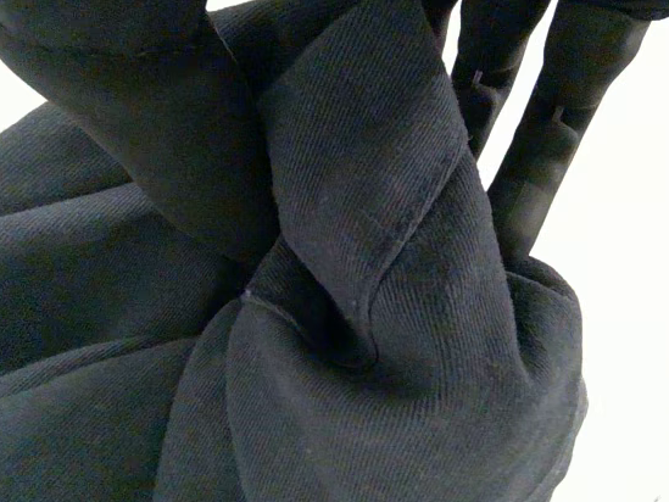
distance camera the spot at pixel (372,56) It's about 72 millimetres away.
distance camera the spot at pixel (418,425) It's about 76 millimetres away.
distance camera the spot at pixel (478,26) It's about 131 millimetres away.
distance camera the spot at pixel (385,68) It's about 73 millimetres away.
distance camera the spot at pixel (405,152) It's about 72 millimetres away.
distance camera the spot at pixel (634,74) It's about 524 millimetres away.
